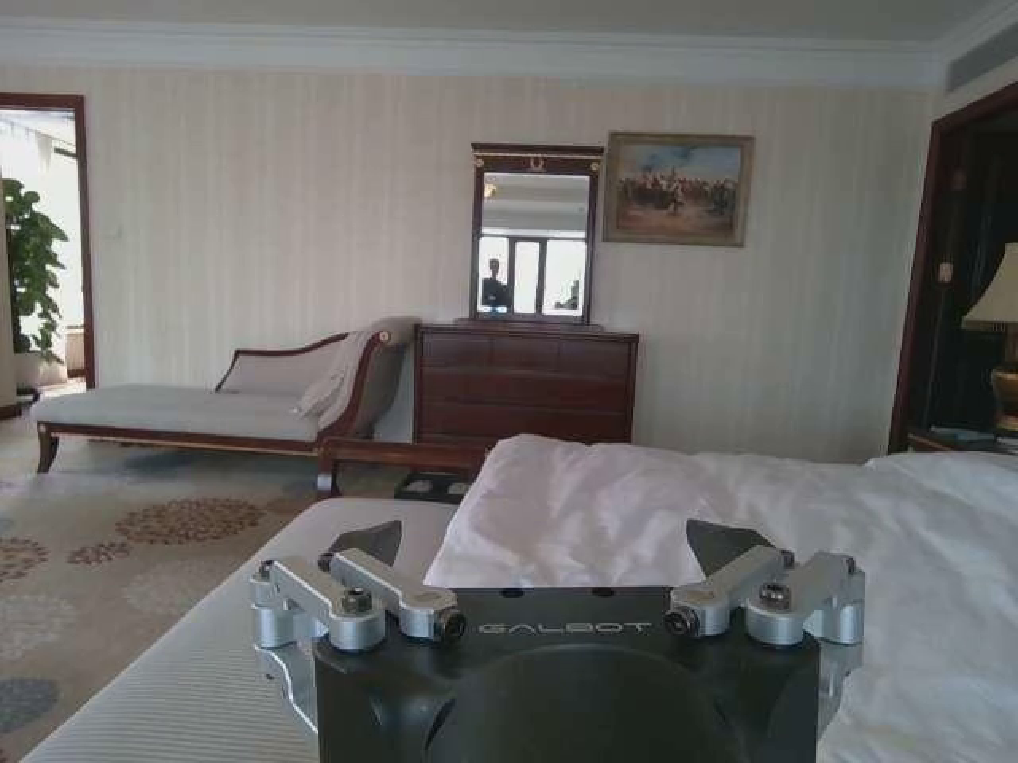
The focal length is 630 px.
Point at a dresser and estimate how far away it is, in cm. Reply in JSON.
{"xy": [493, 380], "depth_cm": 323.2}
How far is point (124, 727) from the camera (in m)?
0.800
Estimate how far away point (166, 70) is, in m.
3.540
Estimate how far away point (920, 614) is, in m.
0.841
